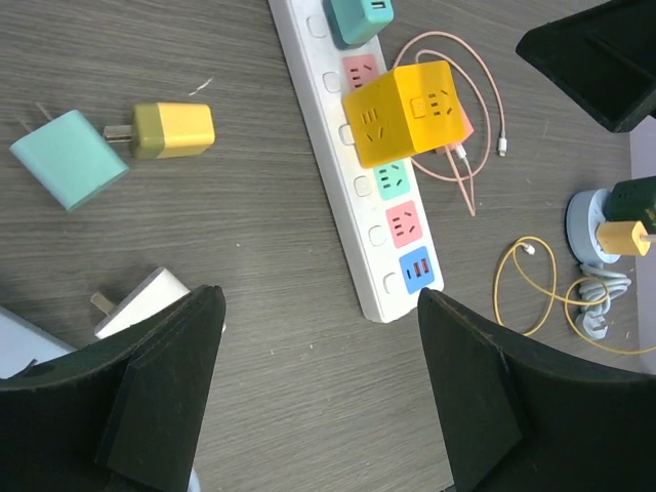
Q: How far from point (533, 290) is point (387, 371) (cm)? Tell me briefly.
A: About 23.7cm.
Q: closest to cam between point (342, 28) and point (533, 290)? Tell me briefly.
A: Point (342, 28), I think.
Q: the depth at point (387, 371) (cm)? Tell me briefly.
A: Its depth is about 36.9cm.
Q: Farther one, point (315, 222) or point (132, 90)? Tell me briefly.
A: Point (315, 222), it's more distant.
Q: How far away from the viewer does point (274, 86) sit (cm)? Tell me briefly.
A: Looks like 31.6cm.
